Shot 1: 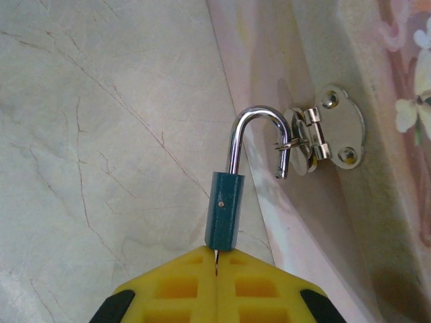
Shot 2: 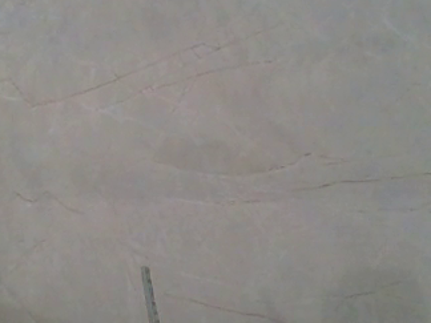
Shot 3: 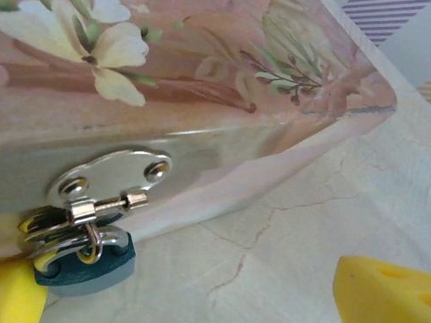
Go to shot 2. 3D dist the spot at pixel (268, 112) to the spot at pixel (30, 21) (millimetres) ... 112
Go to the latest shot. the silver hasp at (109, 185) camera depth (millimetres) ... 66
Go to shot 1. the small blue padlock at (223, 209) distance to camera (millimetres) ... 85
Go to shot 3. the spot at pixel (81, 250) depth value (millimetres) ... 82
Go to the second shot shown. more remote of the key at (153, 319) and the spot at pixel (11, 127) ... spot at pixel (11, 127)
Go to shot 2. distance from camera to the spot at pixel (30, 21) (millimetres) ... 218
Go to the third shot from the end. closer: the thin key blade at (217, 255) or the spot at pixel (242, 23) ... thin key blade at (217, 255)
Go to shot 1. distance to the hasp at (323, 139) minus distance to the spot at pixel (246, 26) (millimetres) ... -34
